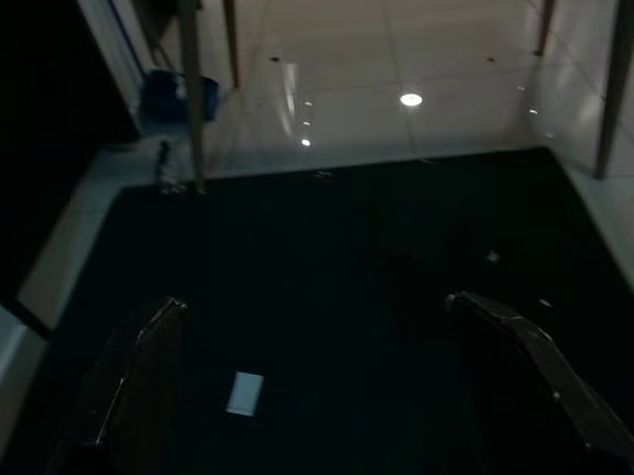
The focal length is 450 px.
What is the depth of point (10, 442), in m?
0.93
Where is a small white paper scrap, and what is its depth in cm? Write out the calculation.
Location: (249, 385)
Opposite edges: (240, 414), (250, 374)
Size in pixels = sqrt((250 - 240)^2 + (414 - 374)^2) = 41 px
Real size ≈ 7.8 cm
Distance from the camera = focal length * real size / size in pixels = 450 * 7.8 / 41 = 85.6 cm
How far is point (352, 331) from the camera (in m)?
0.94
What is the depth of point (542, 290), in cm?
92.9
